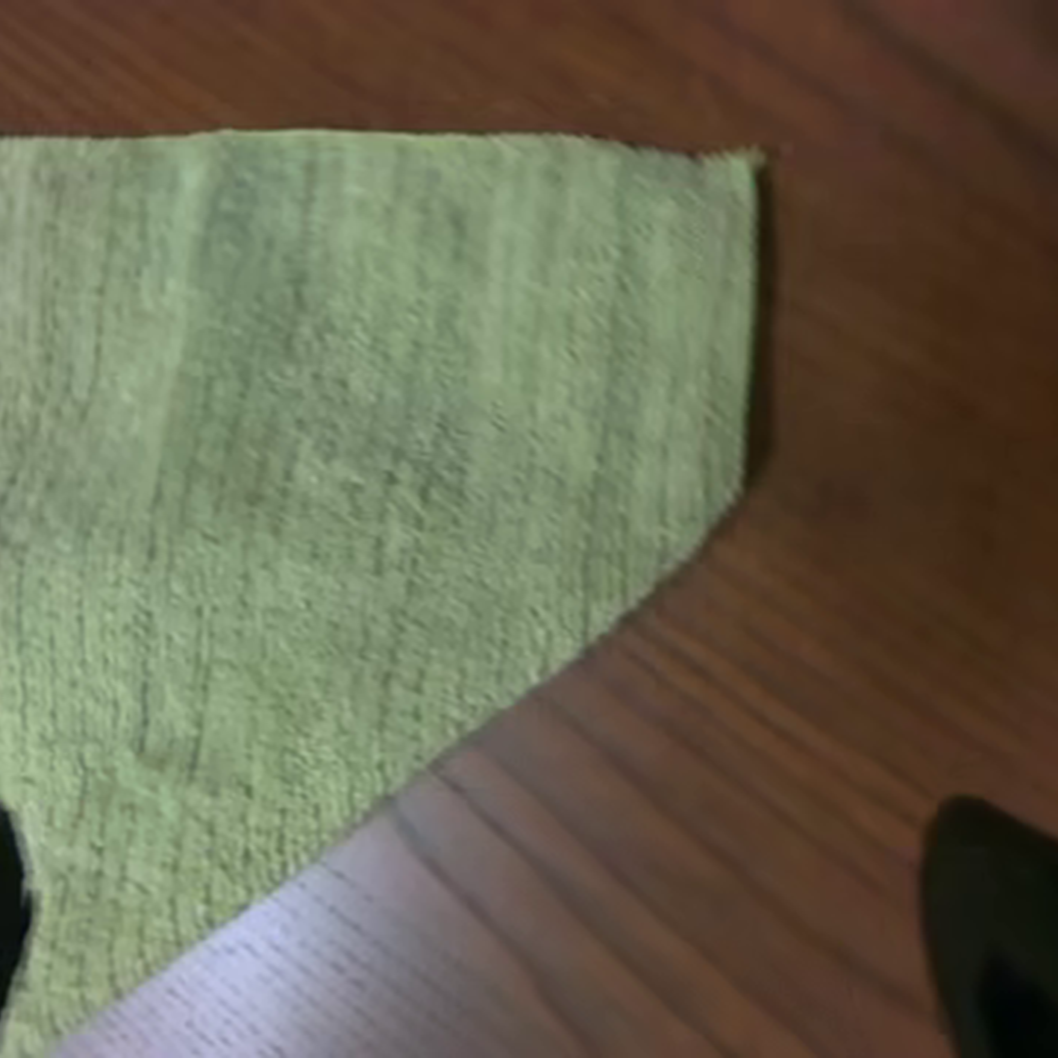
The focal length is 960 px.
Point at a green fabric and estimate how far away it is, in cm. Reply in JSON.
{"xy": [177, 451], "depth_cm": 22.8}
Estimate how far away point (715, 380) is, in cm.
19.6
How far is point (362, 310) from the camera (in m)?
0.216
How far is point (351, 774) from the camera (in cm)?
21.7
